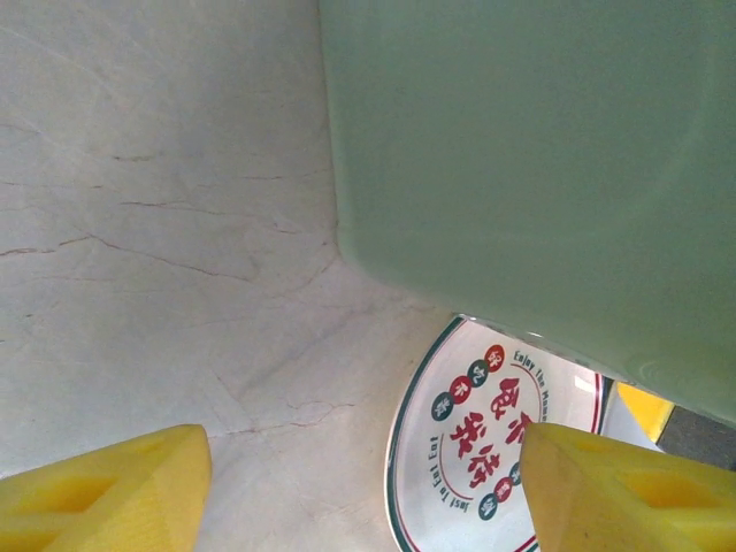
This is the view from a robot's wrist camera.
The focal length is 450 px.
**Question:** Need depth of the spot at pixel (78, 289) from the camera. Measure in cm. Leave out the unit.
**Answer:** 15.6

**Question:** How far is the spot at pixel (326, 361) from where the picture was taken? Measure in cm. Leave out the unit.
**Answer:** 21.0

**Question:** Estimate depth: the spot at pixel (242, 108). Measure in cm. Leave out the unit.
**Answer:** 17.6

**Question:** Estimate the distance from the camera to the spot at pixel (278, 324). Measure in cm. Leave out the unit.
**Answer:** 19.6

